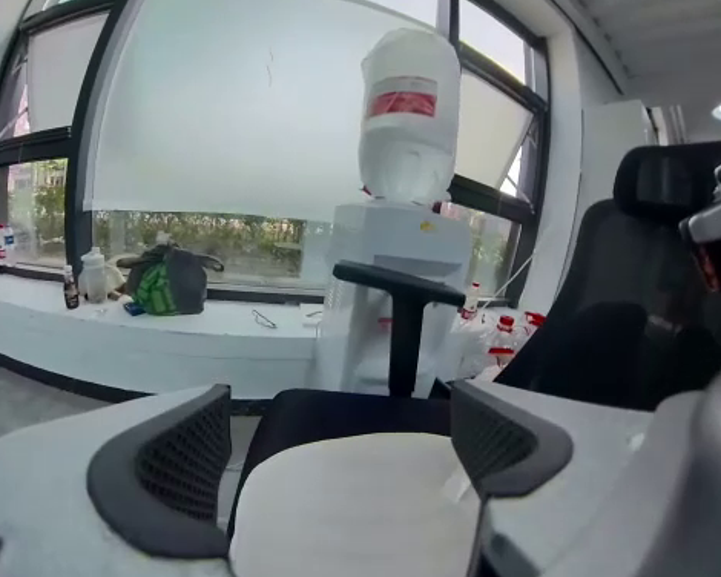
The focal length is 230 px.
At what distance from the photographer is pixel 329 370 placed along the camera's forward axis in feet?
2.117

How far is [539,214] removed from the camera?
4.557 ft

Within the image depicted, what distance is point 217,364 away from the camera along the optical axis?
733 millimetres

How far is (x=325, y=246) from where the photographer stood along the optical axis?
1121mm

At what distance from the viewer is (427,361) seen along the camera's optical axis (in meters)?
0.635

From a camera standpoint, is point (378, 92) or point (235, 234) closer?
point (378, 92)

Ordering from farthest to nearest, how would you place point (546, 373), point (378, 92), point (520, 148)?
point (520, 148), point (378, 92), point (546, 373)

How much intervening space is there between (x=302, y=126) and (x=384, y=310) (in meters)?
0.899

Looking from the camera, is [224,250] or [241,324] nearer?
[241,324]

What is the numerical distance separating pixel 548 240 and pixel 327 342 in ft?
5.308

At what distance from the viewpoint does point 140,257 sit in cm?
64.1

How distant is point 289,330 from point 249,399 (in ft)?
1.130

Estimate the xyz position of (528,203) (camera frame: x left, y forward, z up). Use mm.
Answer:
(-1177, 1365, 574)

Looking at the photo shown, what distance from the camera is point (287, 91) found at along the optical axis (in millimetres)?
799

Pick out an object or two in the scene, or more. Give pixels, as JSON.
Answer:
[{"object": "cushion", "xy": [347, 533]}]

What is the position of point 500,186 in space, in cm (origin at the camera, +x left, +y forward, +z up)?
(-96.3, 136.6, 67.9)

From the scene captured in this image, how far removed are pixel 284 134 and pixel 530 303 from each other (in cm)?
184.3

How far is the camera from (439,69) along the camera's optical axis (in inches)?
16.13
